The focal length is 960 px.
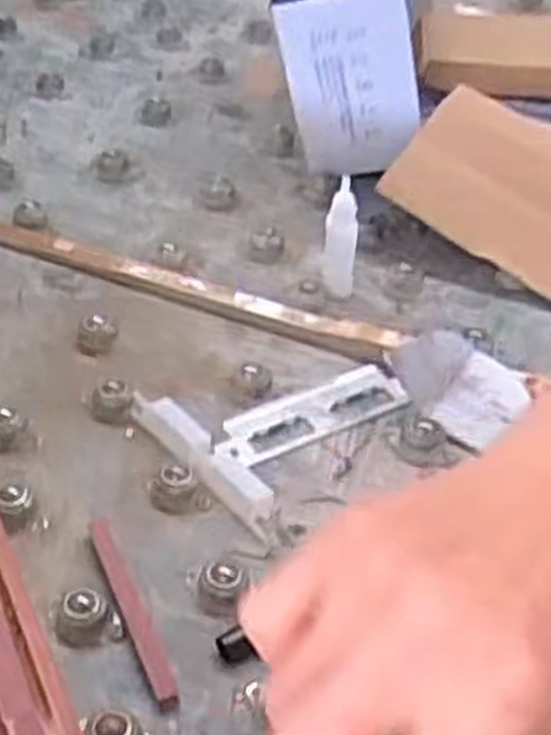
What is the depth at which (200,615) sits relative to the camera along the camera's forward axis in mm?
493

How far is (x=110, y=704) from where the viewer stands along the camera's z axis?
450mm

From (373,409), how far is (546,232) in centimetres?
21.3

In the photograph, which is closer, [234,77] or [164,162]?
[164,162]

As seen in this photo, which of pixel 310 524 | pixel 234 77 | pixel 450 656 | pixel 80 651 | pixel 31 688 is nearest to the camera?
pixel 450 656

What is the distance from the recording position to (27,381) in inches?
24.77

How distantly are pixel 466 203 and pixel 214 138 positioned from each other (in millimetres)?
260

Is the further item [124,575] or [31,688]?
[124,575]

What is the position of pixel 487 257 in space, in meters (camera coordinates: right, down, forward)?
(0.152, -0.077, 0.720)

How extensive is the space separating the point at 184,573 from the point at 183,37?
713 millimetres

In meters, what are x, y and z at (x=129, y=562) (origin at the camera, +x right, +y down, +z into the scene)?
(-0.080, 0.107, 0.508)

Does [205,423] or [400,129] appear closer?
[205,423]

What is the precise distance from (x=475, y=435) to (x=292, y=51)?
346 mm

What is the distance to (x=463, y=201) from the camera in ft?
2.392

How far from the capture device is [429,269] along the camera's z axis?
28.86 inches

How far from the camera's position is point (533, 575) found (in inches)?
8.52

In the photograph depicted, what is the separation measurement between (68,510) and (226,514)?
0.303 feet

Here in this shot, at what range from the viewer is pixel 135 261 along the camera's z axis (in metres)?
0.714

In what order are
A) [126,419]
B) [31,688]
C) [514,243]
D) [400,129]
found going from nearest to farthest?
[31,688] → [126,419] → [514,243] → [400,129]

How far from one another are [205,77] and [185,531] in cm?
58.1

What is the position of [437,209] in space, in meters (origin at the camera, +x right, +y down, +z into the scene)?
(0.116, -0.113, 0.723)

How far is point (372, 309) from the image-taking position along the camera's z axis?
27.48 inches

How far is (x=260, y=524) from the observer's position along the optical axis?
535 millimetres
